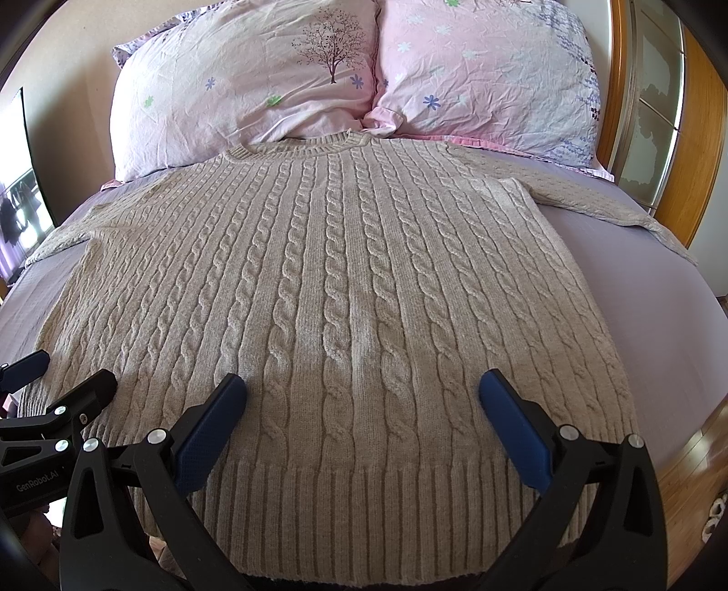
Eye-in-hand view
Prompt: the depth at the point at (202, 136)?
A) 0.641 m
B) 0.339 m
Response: B

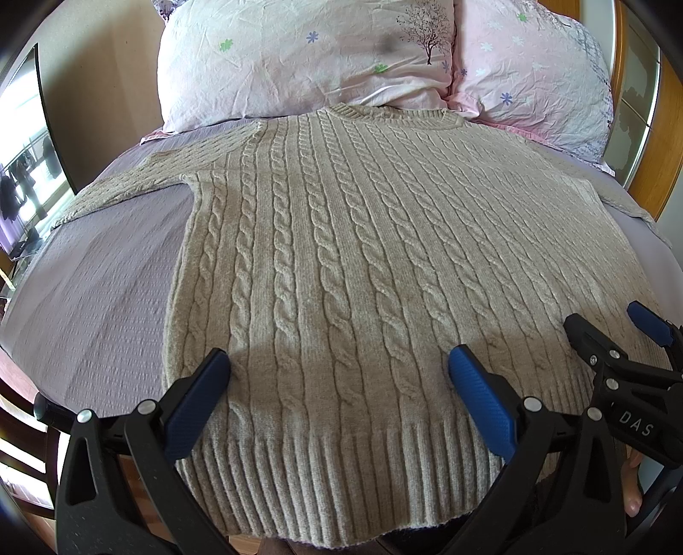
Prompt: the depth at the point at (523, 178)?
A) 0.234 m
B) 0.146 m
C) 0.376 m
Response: A

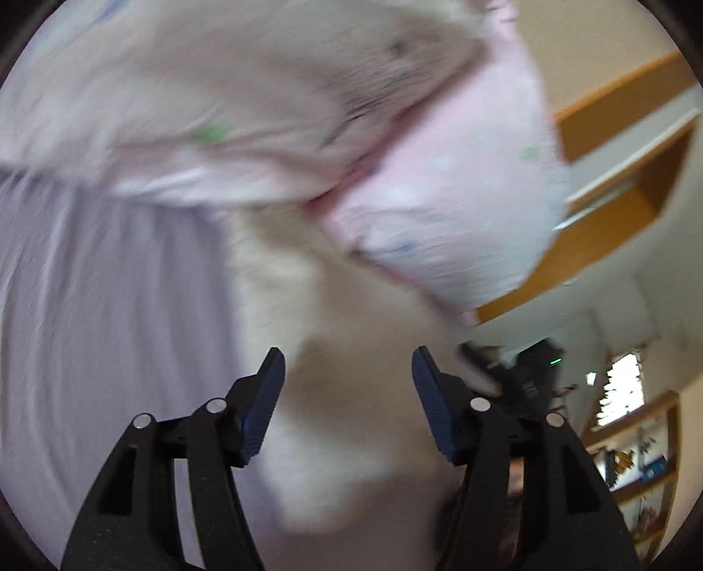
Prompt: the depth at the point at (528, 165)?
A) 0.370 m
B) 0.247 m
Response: B

